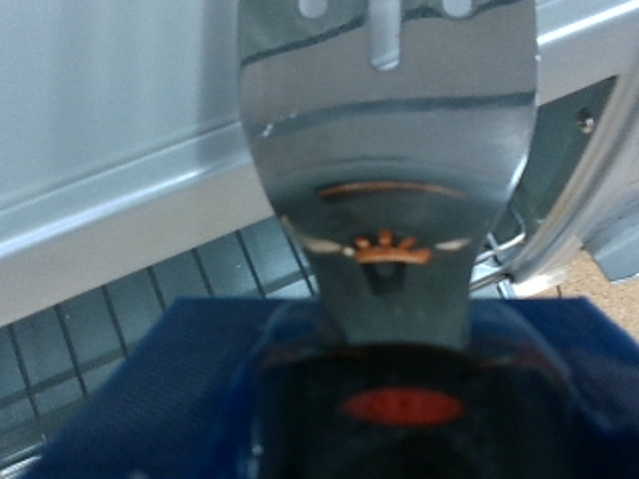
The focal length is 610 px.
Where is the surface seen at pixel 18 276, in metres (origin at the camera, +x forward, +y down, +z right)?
(0.127, 0.008, -0.064)

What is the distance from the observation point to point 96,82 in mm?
132

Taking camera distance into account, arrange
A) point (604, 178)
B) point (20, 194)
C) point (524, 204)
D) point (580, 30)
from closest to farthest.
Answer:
point (20, 194) → point (580, 30) → point (604, 178) → point (524, 204)

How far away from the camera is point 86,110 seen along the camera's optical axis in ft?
0.427

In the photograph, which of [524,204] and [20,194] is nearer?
[20,194]

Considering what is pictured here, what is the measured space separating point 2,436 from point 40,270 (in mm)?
122

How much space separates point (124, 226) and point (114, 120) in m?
0.023

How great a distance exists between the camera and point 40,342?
0.226 m

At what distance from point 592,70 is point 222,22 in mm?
97

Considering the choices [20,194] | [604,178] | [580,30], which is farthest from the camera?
[604,178]

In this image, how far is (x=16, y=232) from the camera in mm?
124

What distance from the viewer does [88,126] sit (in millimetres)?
129

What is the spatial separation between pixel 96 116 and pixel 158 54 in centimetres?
1.9

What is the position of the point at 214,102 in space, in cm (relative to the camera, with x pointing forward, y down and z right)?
(13.2, -2.9, -2.5)

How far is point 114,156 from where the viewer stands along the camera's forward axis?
0.128 m

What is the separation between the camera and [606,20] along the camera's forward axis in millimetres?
148

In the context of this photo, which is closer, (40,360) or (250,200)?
(250,200)

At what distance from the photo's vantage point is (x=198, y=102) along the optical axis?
0.132m

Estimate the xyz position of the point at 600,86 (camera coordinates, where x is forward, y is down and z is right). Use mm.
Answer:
(178, -44, 78)

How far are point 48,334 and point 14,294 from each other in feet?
0.354

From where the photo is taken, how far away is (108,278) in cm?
13.6

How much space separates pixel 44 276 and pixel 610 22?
143mm

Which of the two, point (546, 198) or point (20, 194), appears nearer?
point (20, 194)
